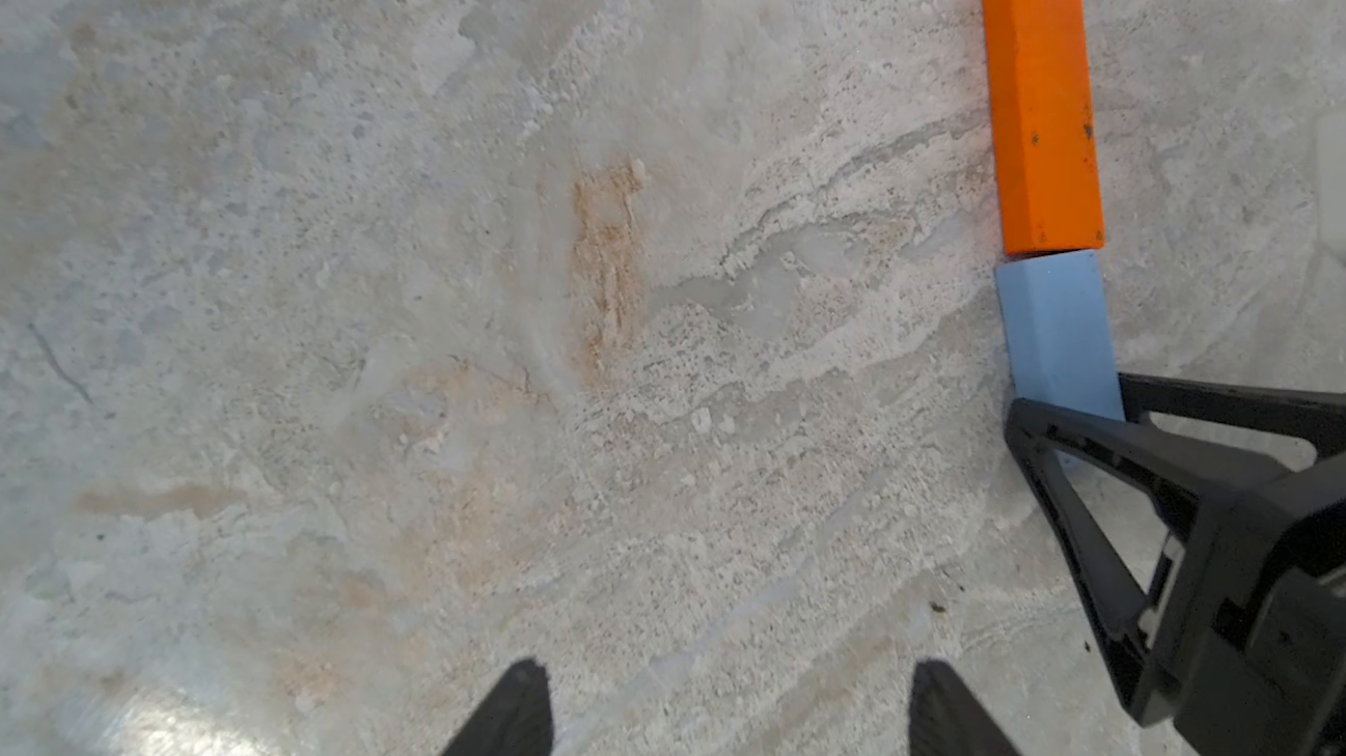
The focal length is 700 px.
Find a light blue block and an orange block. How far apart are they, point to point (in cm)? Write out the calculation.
Light blue block: at (1049, 288), depth ≈ 21.3 cm
Orange block: at (1035, 29), depth ≈ 22.1 cm
Difference across the image ≈ 7.7 cm
Depth difference = 22.1 − 21.3 = 0.8 cm
Distance = √(difference across the image² + depth difference²) = √(7.7² + 0.8²) = 7.7 cm
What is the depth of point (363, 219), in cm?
16.7
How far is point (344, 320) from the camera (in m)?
0.16
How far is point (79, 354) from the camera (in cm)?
14.7
